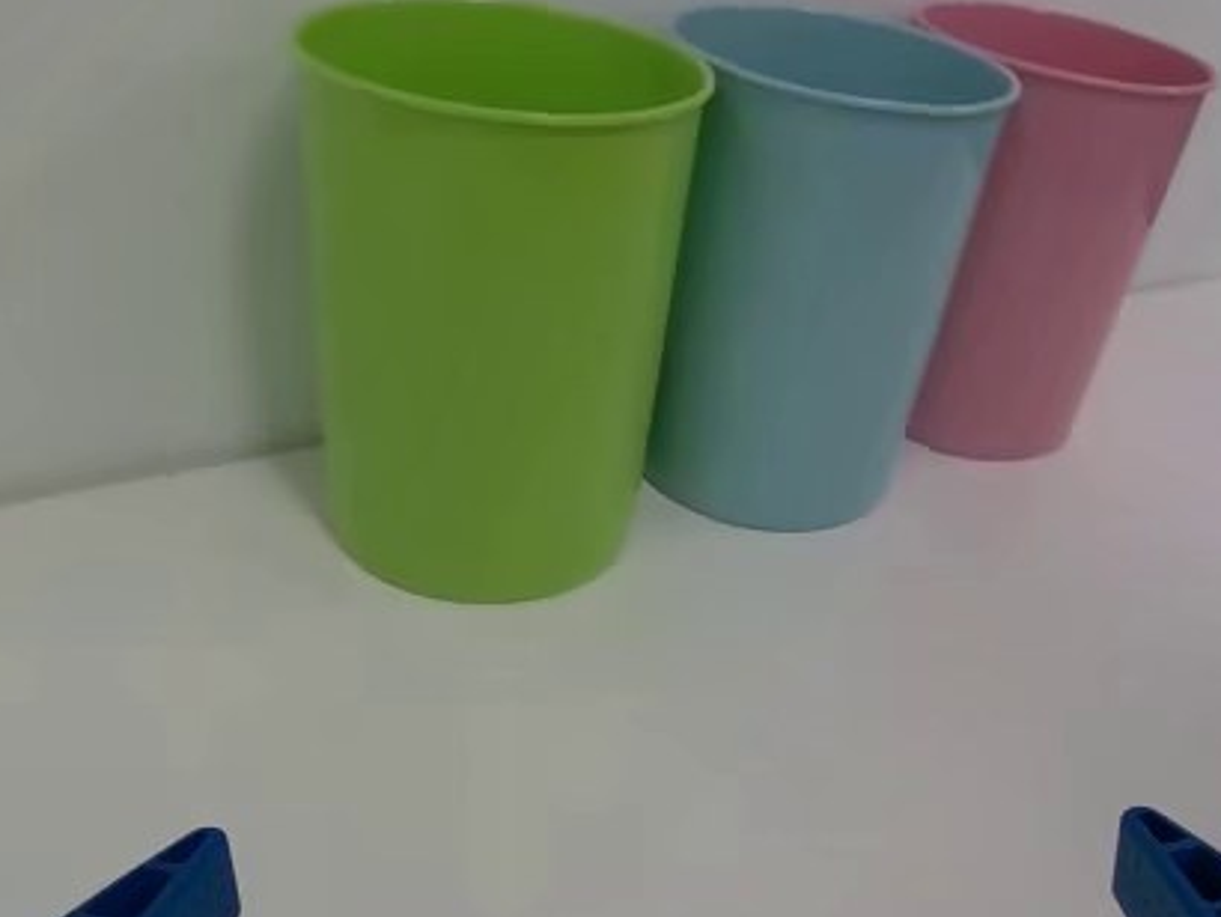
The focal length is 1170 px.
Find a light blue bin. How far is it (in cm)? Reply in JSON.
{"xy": [832, 203], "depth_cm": 50.2}
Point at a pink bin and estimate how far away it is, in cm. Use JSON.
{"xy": [1070, 197], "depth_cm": 60.1}
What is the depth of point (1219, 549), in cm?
65.0
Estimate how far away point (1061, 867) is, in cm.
44.1
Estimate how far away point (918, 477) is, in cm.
67.1
